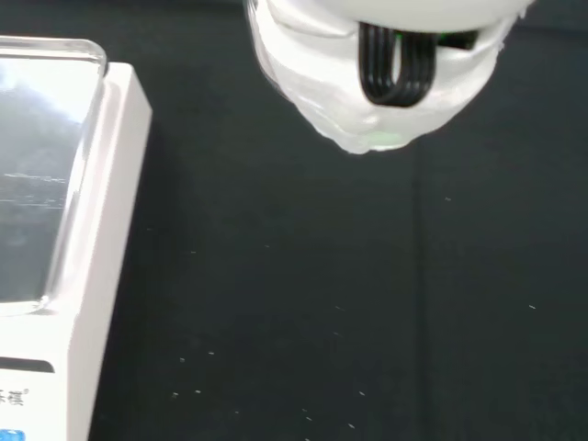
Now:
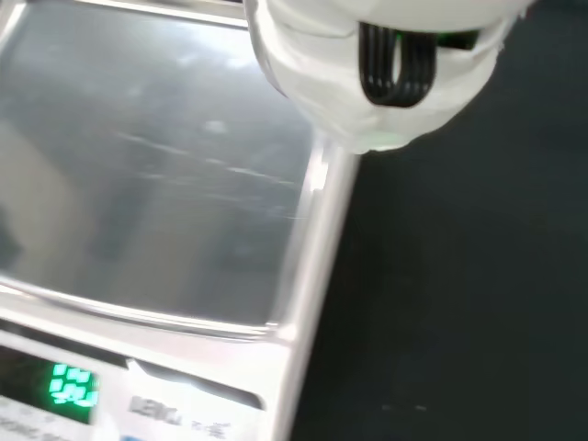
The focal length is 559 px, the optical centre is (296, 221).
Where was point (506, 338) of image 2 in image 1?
[278, 286]
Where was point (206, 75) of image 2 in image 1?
out of view
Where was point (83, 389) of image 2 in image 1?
out of view
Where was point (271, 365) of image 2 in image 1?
[55, 332]
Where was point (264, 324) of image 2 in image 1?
[39, 298]
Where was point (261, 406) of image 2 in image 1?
[51, 370]
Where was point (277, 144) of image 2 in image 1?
[46, 149]
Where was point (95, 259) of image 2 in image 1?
out of view
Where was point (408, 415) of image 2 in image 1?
[202, 364]
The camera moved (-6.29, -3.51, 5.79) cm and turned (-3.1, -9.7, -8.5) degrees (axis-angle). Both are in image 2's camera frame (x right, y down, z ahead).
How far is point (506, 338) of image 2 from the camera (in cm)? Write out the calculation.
In image 1: (278, 286)
Lens distortion: small
Corrected for the turn = (278, 286) rotated by (3.1, 9.7, 8.5) degrees = (365, 260)
Disparity in x = 365 - 506 = -141 px
Pixels from centre = 365 - 296 = 69 px
Depth = (focal length * move right - pixels from centre * move ahead) / disparity = (559 * (-6.29) - 69 * 5.79) / (-141) = (-3516.11 - 399.51) / (-141) = -3915.62 / (-141) = 27.8 cm
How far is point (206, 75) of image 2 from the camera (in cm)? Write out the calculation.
In image 1: out of view, so can't triangulate
Estimated depth ~ 27.3 cm
